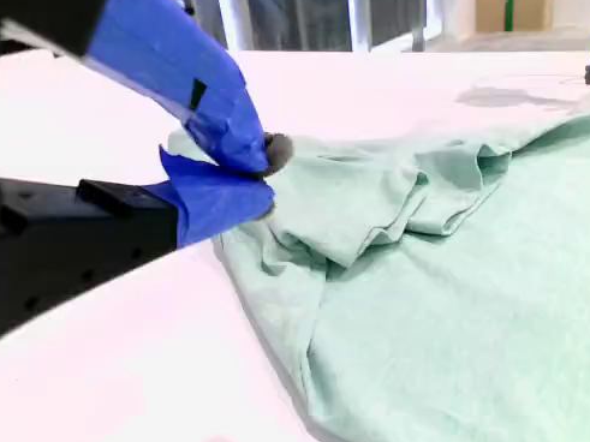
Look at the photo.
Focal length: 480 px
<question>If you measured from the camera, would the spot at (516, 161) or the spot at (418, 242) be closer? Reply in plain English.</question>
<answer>Of the spot at (418, 242) and the spot at (516, 161), the one nearer the lens is the spot at (418, 242).</answer>
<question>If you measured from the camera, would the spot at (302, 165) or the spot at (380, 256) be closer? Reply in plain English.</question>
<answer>Of the spot at (380, 256) and the spot at (302, 165), the one nearer the lens is the spot at (380, 256).</answer>
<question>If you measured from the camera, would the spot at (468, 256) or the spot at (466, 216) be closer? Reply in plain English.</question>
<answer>Of the spot at (466, 216) and the spot at (468, 256), the one nearer the lens is the spot at (468, 256).</answer>
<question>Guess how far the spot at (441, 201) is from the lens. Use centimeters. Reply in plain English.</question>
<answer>In camera coordinates, the spot at (441, 201) has a depth of 17.8 cm.</answer>
